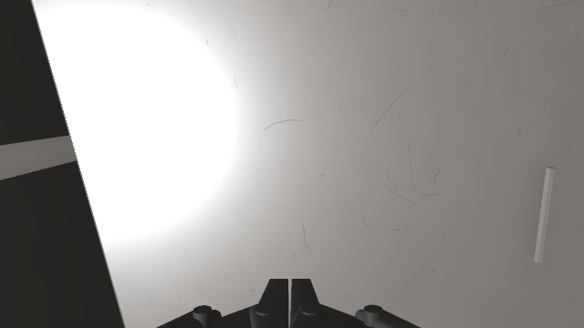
Q: how far do my fingers have to go to hit the surface at [99, 202], each way
Answer in m. Return JSON. Count right and down and forward as positive.
A: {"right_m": -0.119, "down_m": -0.001, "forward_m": 0.138}
Q: How far apart sideways are the gripper tips and the driver bit at [544, 214], and in what direction? Answer in m. Return JSON. Positive means right.
A: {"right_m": 0.144}
Q: Can you tell me the distance from the gripper's fingers to the surface at [538, 279]? Answer in m. Return JSON.
A: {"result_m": 0.201}
